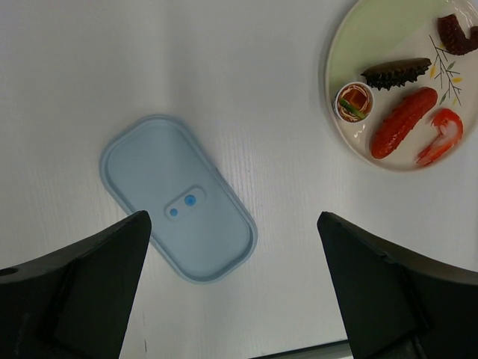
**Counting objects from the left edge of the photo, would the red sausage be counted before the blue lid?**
no

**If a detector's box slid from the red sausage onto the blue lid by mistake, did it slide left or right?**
left

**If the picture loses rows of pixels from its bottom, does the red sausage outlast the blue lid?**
yes

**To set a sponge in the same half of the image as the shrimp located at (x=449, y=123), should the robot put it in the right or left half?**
right

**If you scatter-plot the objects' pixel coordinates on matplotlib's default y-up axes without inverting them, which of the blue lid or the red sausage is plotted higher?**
the blue lid

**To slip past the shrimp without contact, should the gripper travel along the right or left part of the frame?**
left

